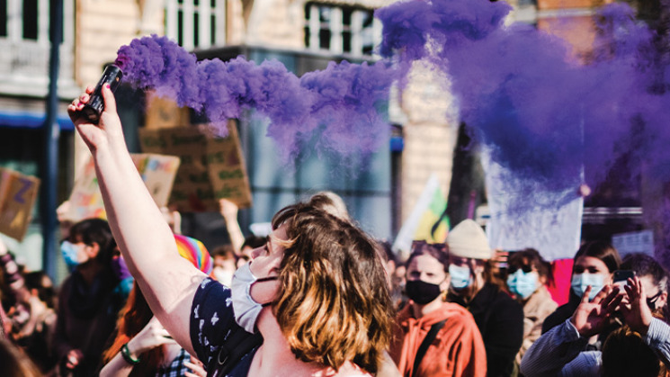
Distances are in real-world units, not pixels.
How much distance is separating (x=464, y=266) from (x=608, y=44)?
157 cm

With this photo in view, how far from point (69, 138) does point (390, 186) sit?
5407 mm

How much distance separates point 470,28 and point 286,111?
868 mm

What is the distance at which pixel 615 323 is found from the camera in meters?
3.40

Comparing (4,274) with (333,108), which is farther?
(4,274)

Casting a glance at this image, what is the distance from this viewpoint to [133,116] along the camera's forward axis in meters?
12.6

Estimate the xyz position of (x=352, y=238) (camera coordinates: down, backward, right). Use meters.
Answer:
(0.12, -1.92, 0.04)

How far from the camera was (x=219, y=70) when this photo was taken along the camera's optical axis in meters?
2.85

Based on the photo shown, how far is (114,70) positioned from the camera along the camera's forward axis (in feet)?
6.79

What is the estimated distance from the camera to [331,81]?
325cm

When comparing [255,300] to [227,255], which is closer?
[255,300]

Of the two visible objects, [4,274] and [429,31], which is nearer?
[429,31]

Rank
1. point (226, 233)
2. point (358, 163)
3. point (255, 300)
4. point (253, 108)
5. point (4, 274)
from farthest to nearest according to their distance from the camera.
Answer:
point (226, 233) > point (4, 274) > point (358, 163) > point (253, 108) > point (255, 300)

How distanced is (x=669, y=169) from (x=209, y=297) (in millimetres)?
2011

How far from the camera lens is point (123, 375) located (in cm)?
290

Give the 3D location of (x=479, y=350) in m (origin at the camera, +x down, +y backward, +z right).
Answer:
(0.73, -3.73, 0.65)

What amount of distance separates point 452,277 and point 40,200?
34.9ft

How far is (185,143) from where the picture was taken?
271 inches

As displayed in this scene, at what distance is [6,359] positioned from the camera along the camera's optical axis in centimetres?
125

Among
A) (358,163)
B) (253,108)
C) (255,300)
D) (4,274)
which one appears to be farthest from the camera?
(4,274)

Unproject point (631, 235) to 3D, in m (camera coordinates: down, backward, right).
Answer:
(0.21, -3.78, 1.35)

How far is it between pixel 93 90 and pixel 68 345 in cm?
324

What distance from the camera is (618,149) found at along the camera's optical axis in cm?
340
